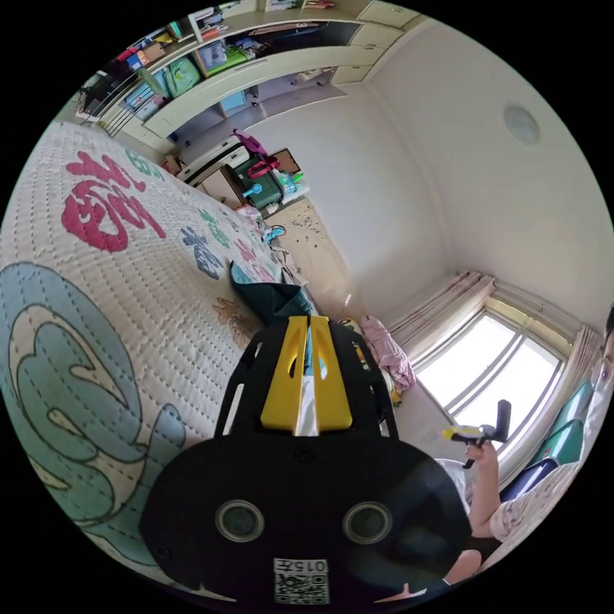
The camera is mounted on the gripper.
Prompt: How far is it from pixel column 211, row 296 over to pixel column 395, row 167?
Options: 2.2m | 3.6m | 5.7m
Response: 3.6m

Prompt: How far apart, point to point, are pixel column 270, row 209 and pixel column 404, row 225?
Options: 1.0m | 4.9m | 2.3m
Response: 2.3m

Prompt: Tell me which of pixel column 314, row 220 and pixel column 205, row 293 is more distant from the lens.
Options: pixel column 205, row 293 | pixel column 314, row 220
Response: pixel column 314, row 220

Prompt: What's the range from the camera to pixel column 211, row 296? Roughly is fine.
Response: 0.3m

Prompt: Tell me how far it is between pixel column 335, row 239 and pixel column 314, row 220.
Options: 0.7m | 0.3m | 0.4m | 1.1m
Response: 0.4m

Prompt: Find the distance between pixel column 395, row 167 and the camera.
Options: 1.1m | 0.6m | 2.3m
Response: 2.3m

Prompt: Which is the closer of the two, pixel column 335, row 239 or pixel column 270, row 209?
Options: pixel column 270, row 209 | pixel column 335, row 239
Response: pixel column 270, row 209

